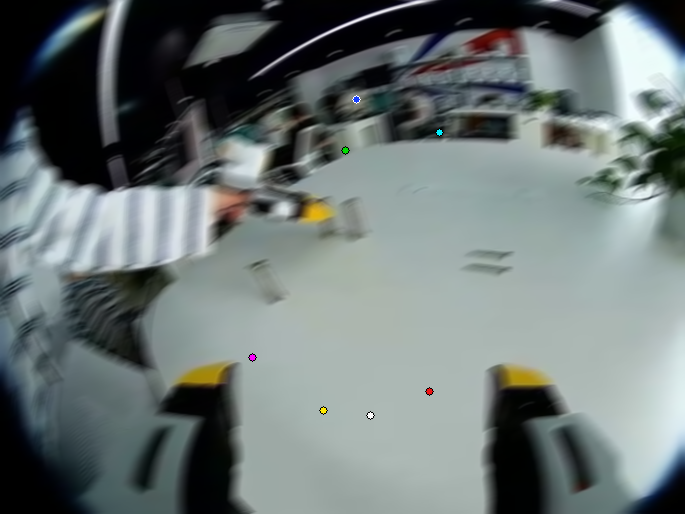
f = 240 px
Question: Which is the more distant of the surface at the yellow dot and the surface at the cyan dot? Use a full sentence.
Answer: Seen from the camera, of the surface at the yellow dot and the surface at the cyan dot the further one is the surface at the cyan dot.

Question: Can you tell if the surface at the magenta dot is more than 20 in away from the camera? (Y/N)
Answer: N

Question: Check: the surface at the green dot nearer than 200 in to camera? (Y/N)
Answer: Y

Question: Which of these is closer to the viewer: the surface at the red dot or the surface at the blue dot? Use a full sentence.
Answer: Between the surface at the red dot and the surface at the blue dot, the one that comes first in depth is the surface at the red dot.

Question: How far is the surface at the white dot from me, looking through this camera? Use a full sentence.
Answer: In camera coordinates, the surface at the white dot has a depth of 6.5 in.

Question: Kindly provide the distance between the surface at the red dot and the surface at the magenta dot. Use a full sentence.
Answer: The 3D distance between the surface at the red dot and the surface at the magenta dot comes to 7.7 in.

